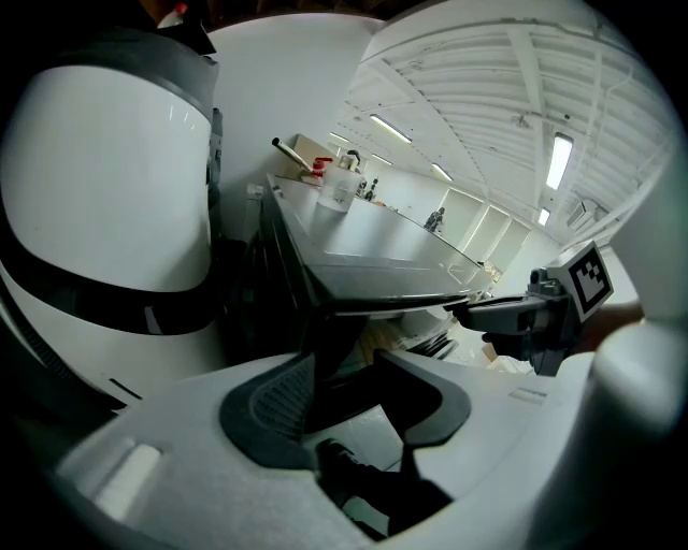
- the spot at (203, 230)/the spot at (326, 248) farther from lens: The spot at (203, 230).
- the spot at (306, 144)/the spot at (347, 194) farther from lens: The spot at (306, 144).
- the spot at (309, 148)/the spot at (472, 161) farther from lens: The spot at (472, 161).
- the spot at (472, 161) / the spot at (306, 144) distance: 412.1 cm.
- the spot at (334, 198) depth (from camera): 27.4 cm.
